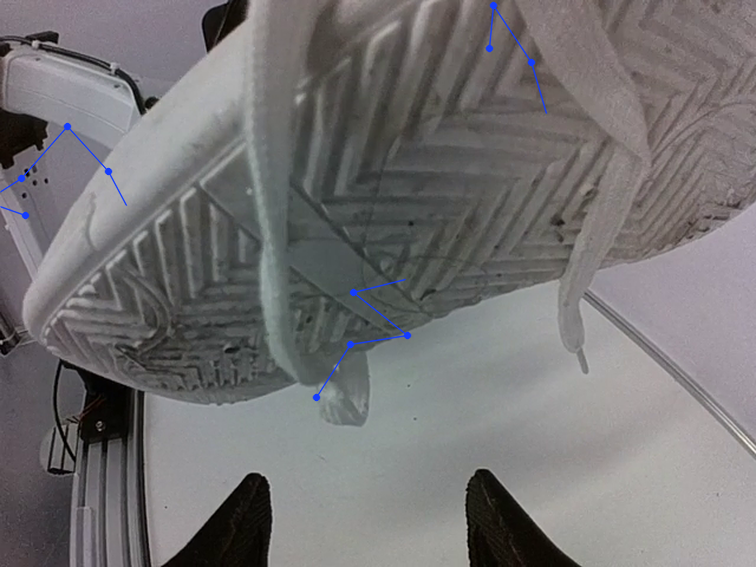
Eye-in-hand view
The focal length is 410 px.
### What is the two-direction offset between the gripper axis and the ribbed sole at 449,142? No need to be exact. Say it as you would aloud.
Nine millimetres right; eighty-one millimetres up.

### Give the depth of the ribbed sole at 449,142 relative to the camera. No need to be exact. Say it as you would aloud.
Fifty-four millimetres.

